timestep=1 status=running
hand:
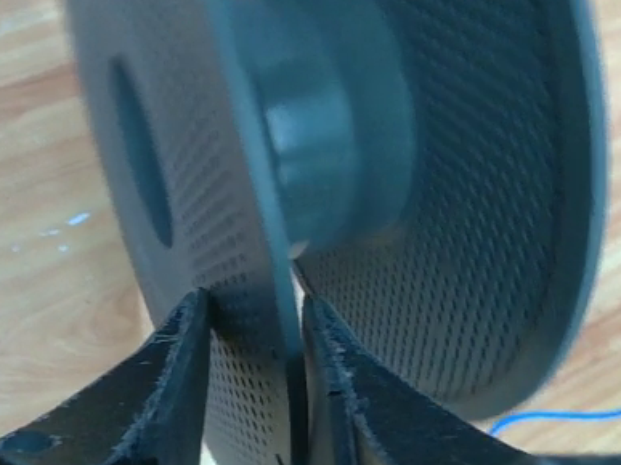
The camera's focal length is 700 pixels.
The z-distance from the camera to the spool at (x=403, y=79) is 15 centimeters.
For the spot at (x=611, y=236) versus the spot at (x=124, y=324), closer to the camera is the spot at (x=124, y=324).
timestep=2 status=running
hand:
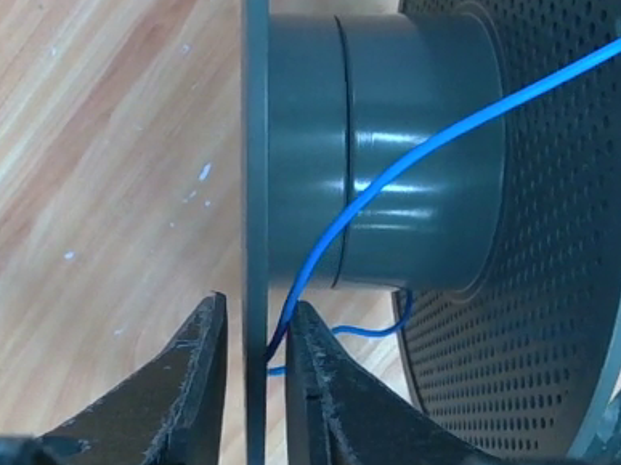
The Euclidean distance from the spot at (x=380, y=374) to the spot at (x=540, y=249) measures 18 centimeters.
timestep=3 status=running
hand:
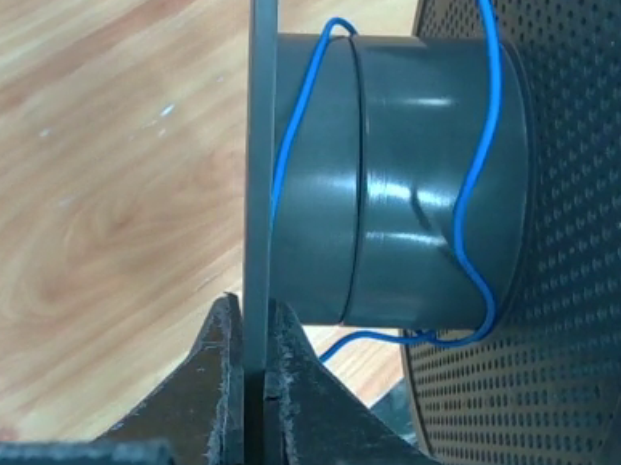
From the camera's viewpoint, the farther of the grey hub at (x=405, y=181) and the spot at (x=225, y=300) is the grey hub at (x=405, y=181).
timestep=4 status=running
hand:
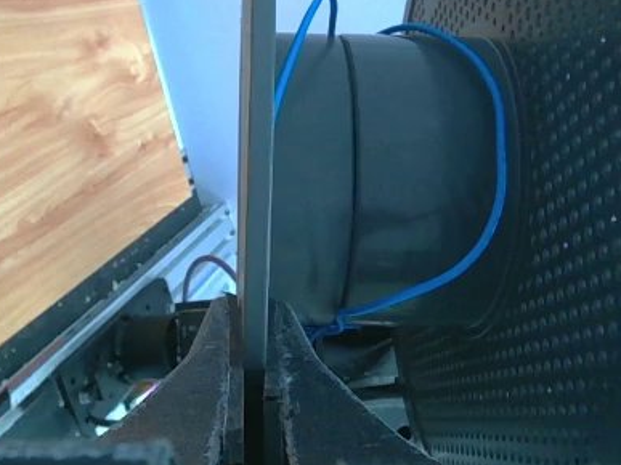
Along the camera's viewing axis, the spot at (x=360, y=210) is 16 centimeters out.
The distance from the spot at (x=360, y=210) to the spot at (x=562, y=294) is 5 centimeters.
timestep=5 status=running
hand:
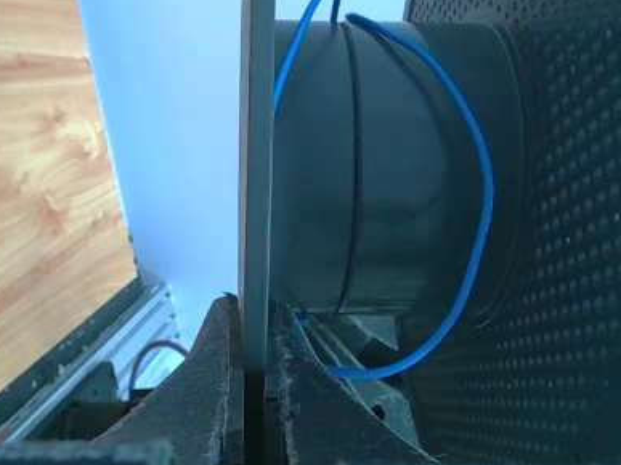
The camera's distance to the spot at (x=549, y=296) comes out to 15 centimeters.
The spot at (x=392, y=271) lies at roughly 17 centimeters from the camera.
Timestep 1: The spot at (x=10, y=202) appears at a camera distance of 27 centimeters.
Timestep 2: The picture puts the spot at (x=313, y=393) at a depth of 9 centimeters.
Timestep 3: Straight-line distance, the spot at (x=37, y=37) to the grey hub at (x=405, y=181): 29 centimeters.
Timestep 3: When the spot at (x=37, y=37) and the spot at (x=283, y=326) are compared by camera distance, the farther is the spot at (x=37, y=37).
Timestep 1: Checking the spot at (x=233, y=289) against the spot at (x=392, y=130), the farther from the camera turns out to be the spot at (x=392, y=130).
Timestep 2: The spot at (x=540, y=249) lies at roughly 14 centimeters from the camera.
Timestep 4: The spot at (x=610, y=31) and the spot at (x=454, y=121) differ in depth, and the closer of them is the spot at (x=610, y=31).
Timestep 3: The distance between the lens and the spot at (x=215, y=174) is 40 centimeters.
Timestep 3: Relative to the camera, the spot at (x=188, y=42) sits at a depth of 41 centimeters.
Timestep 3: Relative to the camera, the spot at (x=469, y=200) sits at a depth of 17 centimeters.
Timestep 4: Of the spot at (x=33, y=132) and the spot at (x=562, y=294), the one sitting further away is the spot at (x=33, y=132).
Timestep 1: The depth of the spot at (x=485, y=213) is 15 centimeters.
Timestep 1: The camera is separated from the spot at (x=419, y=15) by 15 centimeters.
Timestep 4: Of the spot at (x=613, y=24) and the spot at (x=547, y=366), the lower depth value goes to the spot at (x=613, y=24).
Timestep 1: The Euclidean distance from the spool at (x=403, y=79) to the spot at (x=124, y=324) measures 17 centimeters.
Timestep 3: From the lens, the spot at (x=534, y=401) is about 15 centimeters away.
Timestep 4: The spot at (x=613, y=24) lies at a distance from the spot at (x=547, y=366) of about 7 centimeters.
